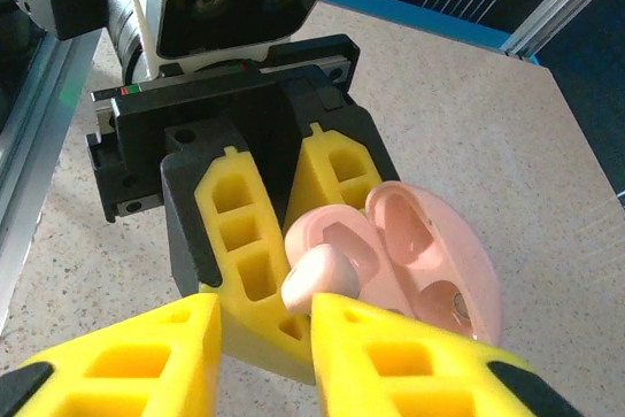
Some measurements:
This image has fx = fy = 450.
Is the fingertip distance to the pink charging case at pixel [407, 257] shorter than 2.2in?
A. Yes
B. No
A
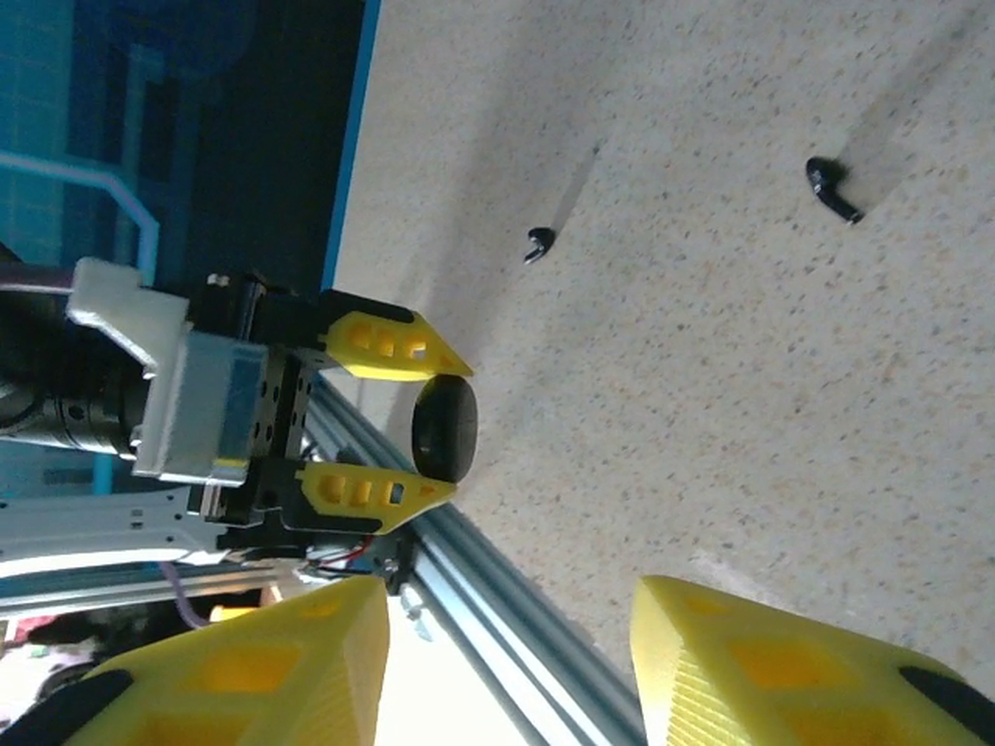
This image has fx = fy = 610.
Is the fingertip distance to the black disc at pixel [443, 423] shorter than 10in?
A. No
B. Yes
B
